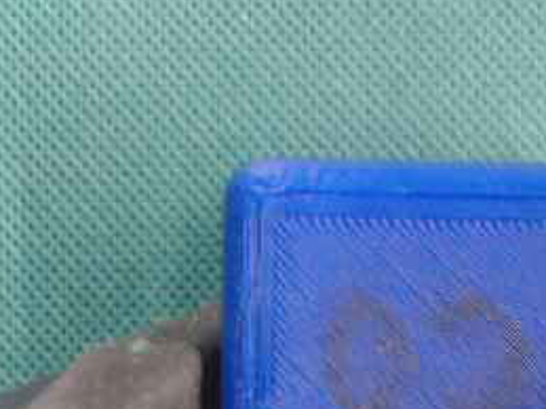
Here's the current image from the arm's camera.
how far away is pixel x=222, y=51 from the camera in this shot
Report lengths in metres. 0.166 metres
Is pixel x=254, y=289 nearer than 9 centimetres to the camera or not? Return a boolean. false
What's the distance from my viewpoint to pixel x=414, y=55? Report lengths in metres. 0.162 metres
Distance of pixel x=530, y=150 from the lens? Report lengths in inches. 6.3 inches
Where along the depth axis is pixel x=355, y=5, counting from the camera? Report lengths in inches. 6.4 inches
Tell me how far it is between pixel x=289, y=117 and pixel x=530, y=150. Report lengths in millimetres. 29 millimetres
